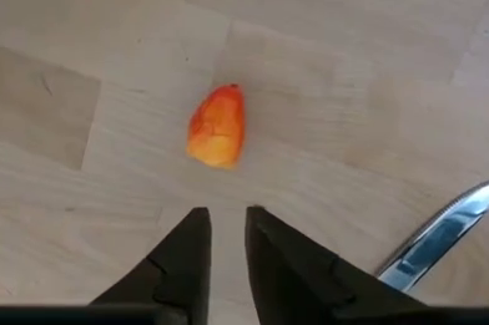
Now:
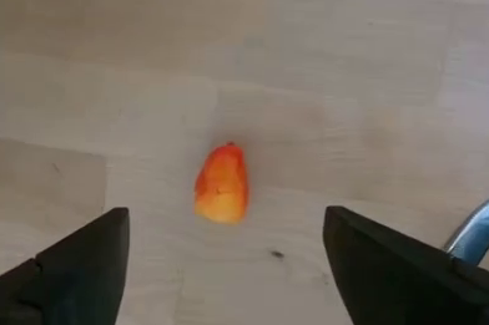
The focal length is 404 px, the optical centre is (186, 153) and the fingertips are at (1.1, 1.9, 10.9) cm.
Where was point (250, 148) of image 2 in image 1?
[252, 94]
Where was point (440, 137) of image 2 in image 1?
[447, 116]
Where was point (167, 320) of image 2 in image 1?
[138, 257]
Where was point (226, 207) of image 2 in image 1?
[219, 151]
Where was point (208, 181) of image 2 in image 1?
[204, 121]
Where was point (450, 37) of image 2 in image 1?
[484, 14]
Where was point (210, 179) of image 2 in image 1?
[206, 120]
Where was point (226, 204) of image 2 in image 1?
[219, 148]
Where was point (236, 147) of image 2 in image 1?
[238, 91]
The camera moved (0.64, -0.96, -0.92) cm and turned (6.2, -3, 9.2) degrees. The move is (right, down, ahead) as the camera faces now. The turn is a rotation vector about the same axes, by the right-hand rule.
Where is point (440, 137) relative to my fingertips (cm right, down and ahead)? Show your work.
Match in image 1: (447, 116)
Lens distortion: small
With the camera's turn undone = (447, 116) rotated by (-6.2, 3, -9.2) degrees = (469, 115)
Parallax in x = 469 - 440 = 29 px
Pixels from centre = 469 - 186 = 283 px
Depth = (focal length * move right - pixels from centre * move ahead) / parallax = (404 * 0.64 - 283 * (-0.92)) / 29 = (258.56 - (-260.36)) / 29 = 518.92 / 29 = 17.9 cm
Right of the camera = (x - centre x) * depth / focal length = (440 - 186) * 17.9 / 404 = 11.3 cm
Down from the camera = (y - centre y) * depth / focal length = (137 - 153) * 17.9 / 404 = -0.7 cm
From the fingertips = (right, down, depth) - fingertips = (11.3, -0.7, 17.9) - (1.1, 1.9, 10.9) = (10.2, -2.6, 7.0) cm
Between the fingers? no
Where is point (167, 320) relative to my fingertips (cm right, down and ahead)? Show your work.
Match in image 1: (138, 257)
Lens distortion: small
With the camera's turn undone = (138, 257) rotated by (-6.2, 3, -9.2) degrees = (179, 309)
Parallax in x = 179 - 167 = 12 px
Pixels from centre = 179 - 186 = -7 px
Depth = (focal length * move right - pixels from centre * move ahead) / parallax = (404 * 0.64 - (-7) * (-0.92)) / 12 = (258.56 - 6.44) / 12 = 252.12 / 12 = 21.0 cm
Right of the camera = (x - centre x) * depth / focal length = (167 - 186) * 21.0 / 404 = -1.0 cm
Down from the camera = (y - centre y) * depth / focal length = (320 - 153) * 21.0 / 404 = 8.7 cm
From the fingertips = (right, down, depth) - fingertips = (-1.0, 8.7, 21.0) - (1.1, 1.9, 10.9) = (-2.1, 6.8, 10.1) cm
Between the fingers? no
